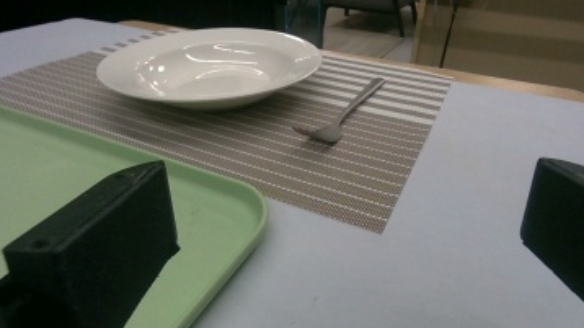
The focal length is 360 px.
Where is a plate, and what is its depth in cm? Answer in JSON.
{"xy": [211, 69], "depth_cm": 40.2}
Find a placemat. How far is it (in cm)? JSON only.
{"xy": [341, 180], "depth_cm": 25.3}
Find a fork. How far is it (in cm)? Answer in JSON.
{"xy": [328, 134], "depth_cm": 29.9}
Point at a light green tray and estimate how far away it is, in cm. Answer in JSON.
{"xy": [43, 160], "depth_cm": 25.7}
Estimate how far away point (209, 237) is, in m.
0.20
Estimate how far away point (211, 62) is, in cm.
41.1
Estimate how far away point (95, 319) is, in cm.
6.2
